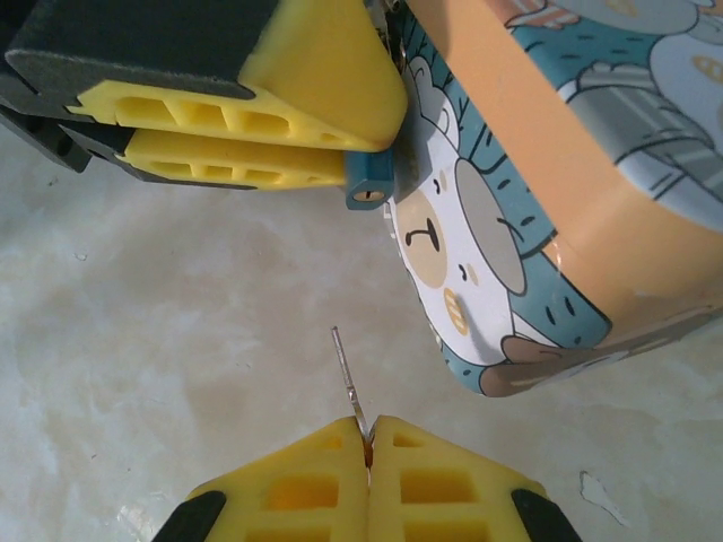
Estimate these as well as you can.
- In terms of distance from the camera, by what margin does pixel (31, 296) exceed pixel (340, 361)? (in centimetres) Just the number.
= 3.9
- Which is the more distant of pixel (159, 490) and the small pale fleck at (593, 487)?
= pixel (159, 490)
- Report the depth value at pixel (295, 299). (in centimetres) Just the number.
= 18.1
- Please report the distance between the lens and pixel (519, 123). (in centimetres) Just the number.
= 7.0
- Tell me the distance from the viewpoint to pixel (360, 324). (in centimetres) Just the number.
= 17.1
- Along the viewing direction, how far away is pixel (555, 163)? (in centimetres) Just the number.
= 6.4
